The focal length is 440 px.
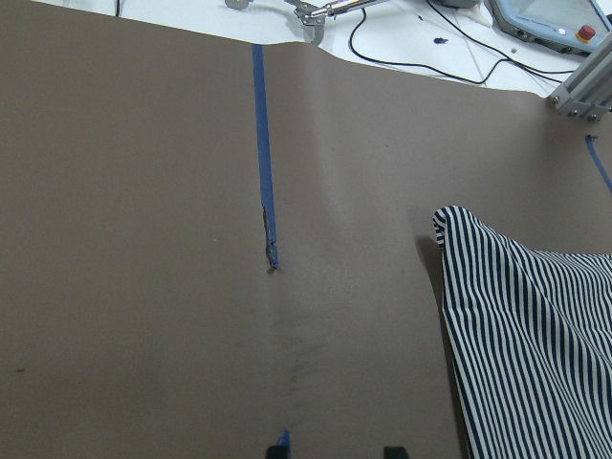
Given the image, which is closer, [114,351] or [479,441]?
[114,351]

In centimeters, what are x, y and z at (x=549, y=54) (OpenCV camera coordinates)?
(46.5, -34.1, 84.8)

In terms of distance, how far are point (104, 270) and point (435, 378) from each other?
236 millimetres

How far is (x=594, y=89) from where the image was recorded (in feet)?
1.660

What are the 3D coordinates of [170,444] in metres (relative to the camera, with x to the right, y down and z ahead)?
(-0.075, 0.117, 0.245)

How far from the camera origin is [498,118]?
19.77 inches

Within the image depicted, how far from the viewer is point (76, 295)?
271 mm

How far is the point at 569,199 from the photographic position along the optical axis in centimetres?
46.4

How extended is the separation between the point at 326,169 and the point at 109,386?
23.3 centimetres

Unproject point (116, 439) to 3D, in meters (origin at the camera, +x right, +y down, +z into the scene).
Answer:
(-0.102, 0.112, 0.239)

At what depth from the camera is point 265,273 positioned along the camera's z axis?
0.316 meters

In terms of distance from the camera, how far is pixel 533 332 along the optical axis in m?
0.352

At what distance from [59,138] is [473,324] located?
0.339m

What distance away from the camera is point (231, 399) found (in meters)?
0.266

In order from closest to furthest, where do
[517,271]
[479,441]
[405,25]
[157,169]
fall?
[479,441]
[157,169]
[517,271]
[405,25]

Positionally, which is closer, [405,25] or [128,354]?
[128,354]

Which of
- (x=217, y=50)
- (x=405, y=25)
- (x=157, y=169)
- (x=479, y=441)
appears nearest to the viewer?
(x=479, y=441)

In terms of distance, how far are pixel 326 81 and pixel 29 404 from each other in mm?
363

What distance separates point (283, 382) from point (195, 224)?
12.6cm

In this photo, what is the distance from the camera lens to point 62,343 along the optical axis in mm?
255

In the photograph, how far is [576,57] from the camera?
2.849 ft

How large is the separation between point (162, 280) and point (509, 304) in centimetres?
26.6
